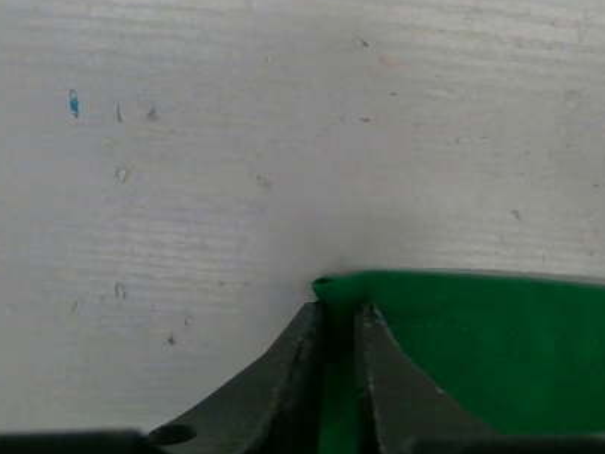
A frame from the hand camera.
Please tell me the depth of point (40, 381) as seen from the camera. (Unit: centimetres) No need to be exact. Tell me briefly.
The distance from the camera to point (40, 381) is 16 centimetres.
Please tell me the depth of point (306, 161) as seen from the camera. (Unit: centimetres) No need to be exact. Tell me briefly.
The distance from the camera to point (306, 161) is 14 centimetres.
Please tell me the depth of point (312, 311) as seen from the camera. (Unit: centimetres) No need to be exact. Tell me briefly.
The distance from the camera to point (312, 311) is 14 centimetres.
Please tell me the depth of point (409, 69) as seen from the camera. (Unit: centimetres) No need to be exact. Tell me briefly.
The distance from the camera to point (409, 69) is 13 centimetres.
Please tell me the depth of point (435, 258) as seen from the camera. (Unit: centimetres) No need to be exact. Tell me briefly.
The distance from the camera to point (435, 258) is 15 centimetres.
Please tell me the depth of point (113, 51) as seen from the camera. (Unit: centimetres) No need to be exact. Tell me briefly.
The distance from the camera to point (113, 51) is 14 centimetres.
